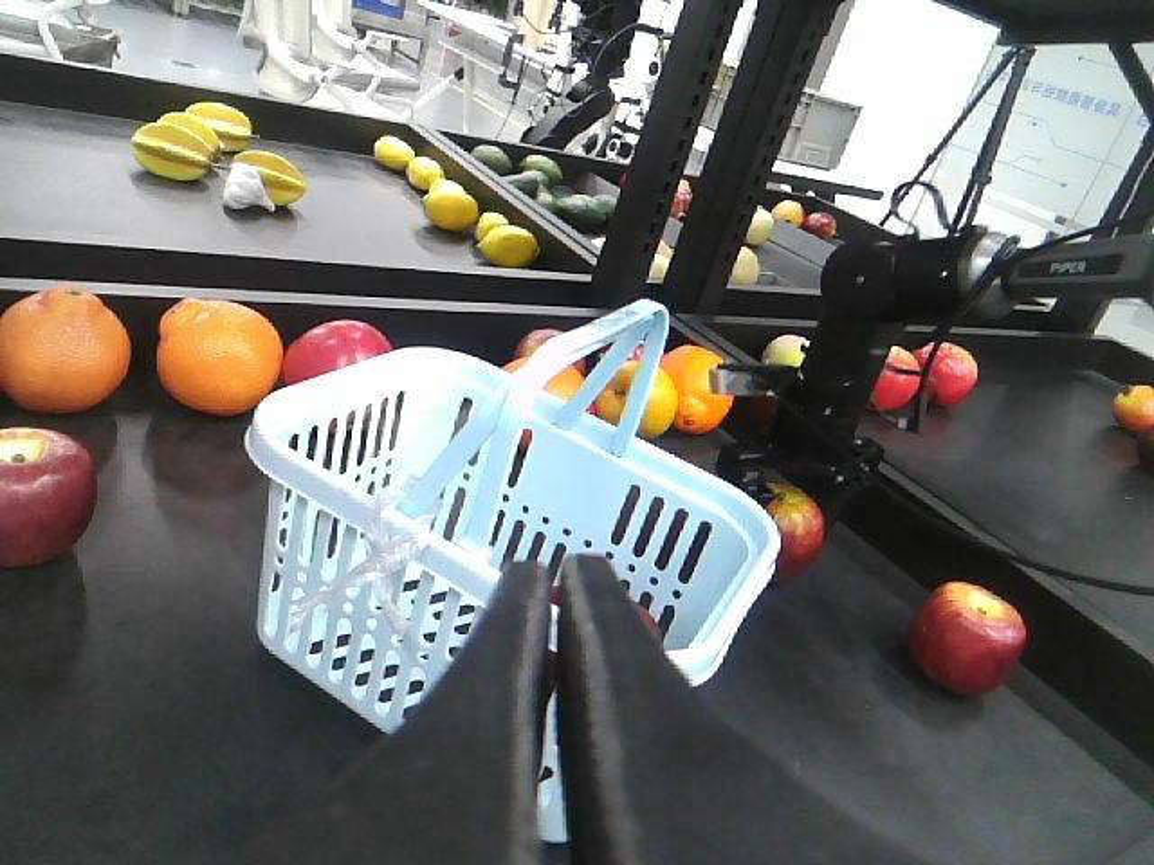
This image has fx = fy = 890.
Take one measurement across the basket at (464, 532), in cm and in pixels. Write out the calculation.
Real size: about 26.7 cm
Edge pixels: (261, 573), (721, 482)
Size in pixels = sqrt((721 - 261)^2 + (573 - 482)^2) = 469 px
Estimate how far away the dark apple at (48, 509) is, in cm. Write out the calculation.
Real size: about 7.5 cm
Edge pixels: (48, 431), (48, 559)
Size in pixels = 559 - 431 = 128 px
Distance = focal length * real size / size in pixels = 890 * 7.5 / 128 = 52.1 cm
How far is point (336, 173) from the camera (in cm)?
143.1
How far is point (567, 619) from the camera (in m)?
0.098
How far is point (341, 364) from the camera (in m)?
0.713
